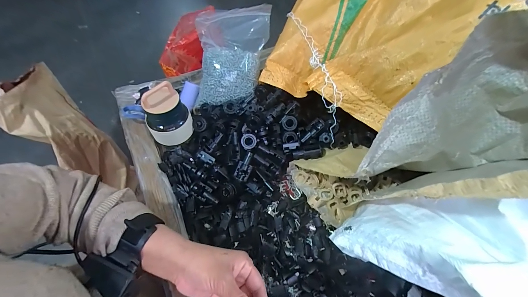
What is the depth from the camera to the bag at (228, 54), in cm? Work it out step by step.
Edges: (234, 8), (234, 101)
Actual size across the line of sight: about 18.7 cm
Size in the image = 101 - 8 = 93 px
Focal length: about 230 px
Depth = focal length * actual size / size in the image = 230 * 18.7 / 93 = 46.2 cm
